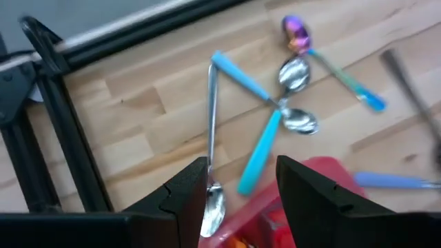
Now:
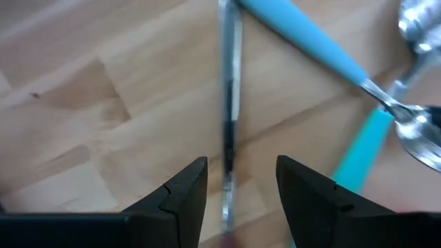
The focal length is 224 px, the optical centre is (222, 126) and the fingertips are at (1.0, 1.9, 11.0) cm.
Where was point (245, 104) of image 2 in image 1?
[218, 109]
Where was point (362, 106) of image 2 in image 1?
[269, 110]
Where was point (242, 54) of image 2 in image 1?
[218, 87]
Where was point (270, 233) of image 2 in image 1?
[230, 173]
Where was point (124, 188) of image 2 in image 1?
[158, 147]
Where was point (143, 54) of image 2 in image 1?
[173, 85]
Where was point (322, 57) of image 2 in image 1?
[250, 88]
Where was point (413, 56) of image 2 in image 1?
[287, 90]
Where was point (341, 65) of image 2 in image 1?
[258, 92]
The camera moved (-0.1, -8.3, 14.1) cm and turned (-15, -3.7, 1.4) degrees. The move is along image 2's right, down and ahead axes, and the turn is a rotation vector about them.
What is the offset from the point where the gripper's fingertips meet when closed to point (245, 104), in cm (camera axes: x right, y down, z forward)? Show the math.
Same point in image 1: (218, 109)
Lens distortion: small
Without the rotation = (218, 109) rotated by (15, 3.7, -1.4) degrees = (232, 47)
Shift in y = 47 - 104 = -57 px
Pixels from centre = 47 - 126 = -79 px
Depth = (focal length * move down - pixels from centre * move ahead) / shift = (224 * (-8.3) - (-79) * 14.1) / (-57) = (-1859.2 - (-1113.9)) / (-57) = -745.3 / (-57) = 13.1 cm
Right of the camera = (x - centre x) * depth / focal length = (245 - 222) * 13.1 / 224 = 1.3 cm
Down from the camera = (y - centre y) * depth / focal length = (104 - 126) * 13.1 / 224 = -1.3 cm
Offset = (right, down, depth) - fingertips = (1.3, -1.3, 13.1) - (1.0, 1.9, 11.0) = (0.3, -3.2, 2.1) cm
Between the fingers? no
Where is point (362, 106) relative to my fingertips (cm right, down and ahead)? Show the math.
Same point in image 1: (269, 110)
Lens distortion: small
Without the rotation = (269, 110) rotated by (15, 3.7, -1.4) degrees = (286, 46)
Shift in x = 286 - 362 = -76 px
Pixels from centre = 286 - 222 = 64 px
Depth = (focal length * move right - pixels from centre * move ahead) / shift = (224 * (-0.1) - 64 * 14.1) / (-76) = (-22.4 - 902.4) / (-76) = -924.8 / (-76) = 12.2 cm
Right of the camera = (x - centre x) * depth / focal length = (362 - 222) * 12.2 / 224 = 7.6 cm
Down from the camera = (y - centre y) * depth / focal length = (106 - 126) * 12.2 / 224 = -1.1 cm
Offset = (right, down, depth) - fingertips = (7.6, -1.1, 12.2) - (1.0, 1.9, 11.0) = (6.6, -3.0, 1.2) cm
Between the fingers? no
